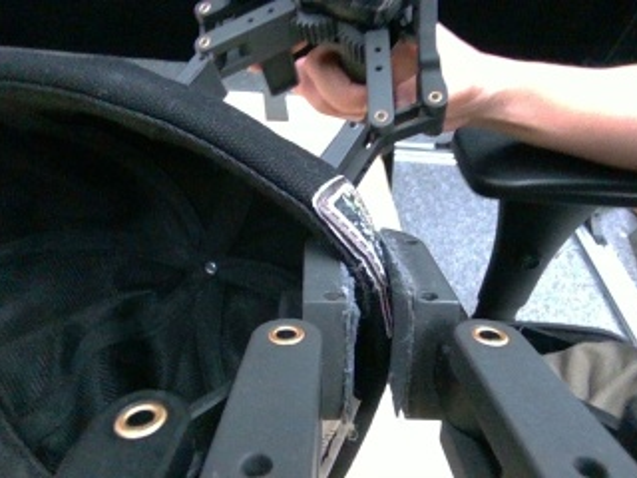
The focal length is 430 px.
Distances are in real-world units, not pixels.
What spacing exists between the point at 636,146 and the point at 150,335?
382 millimetres

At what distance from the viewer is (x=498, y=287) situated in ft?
1.64

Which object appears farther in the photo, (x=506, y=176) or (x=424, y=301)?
(x=506, y=176)

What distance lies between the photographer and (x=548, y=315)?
110.3 centimetres

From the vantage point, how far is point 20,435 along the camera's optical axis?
173 mm

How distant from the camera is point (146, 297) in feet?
0.65

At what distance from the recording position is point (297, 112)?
0.38m

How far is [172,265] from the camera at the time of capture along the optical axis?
0.20 metres

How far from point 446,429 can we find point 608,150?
1.174 ft

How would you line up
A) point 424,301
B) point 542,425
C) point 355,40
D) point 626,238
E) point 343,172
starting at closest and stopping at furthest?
point 542,425 < point 424,301 < point 343,172 < point 355,40 < point 626,238

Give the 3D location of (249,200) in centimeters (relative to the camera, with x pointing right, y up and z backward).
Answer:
(-2.8, 1.6, -17.6)

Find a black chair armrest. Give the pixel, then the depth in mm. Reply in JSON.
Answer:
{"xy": [586, 174], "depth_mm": 355}

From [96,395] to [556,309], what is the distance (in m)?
1.19

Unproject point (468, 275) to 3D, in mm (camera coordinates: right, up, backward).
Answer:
(405, -99, -1160)

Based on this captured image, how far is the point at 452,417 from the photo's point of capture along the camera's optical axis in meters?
0.08

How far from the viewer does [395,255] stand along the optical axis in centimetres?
9.9

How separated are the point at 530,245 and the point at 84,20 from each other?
0.62 metres
